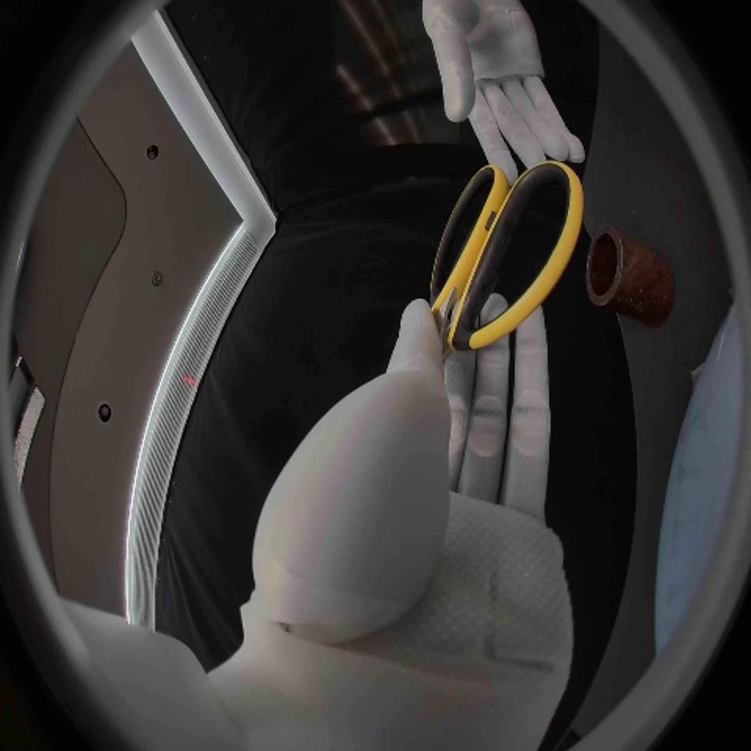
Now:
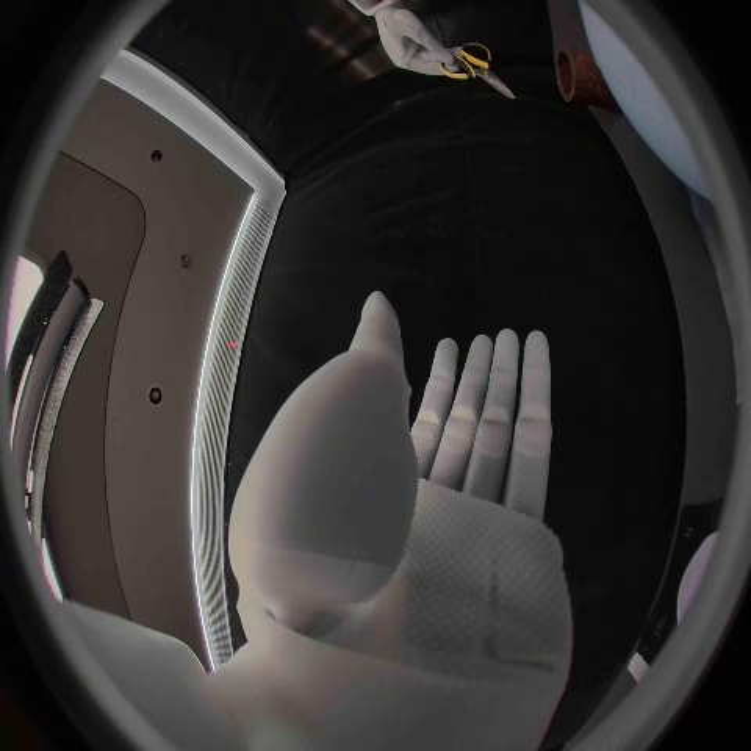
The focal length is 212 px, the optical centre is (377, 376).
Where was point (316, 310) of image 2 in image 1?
[275, 388]
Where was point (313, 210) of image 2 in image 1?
[295, 267]
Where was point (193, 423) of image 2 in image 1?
[138, 453]
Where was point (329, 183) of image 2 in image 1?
[316, 243]
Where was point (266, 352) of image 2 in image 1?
[221, 406]
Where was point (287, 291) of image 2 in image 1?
[251, 349]
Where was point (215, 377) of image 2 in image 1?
[166, 410]
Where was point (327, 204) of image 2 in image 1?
[310, 267]
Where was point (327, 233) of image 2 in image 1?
[302, 303]
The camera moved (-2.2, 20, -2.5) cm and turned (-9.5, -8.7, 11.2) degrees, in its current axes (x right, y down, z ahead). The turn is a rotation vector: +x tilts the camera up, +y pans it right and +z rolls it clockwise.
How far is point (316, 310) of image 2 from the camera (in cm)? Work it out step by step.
In image 1: (275, 388)
Lens distortion: too large to triangulate
Depth ≈ 88.7 cm
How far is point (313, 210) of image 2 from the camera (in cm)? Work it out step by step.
In image 1: (295, 267)
Lens distortion: too large to triangulate
Depth ≈ 105.4 cm
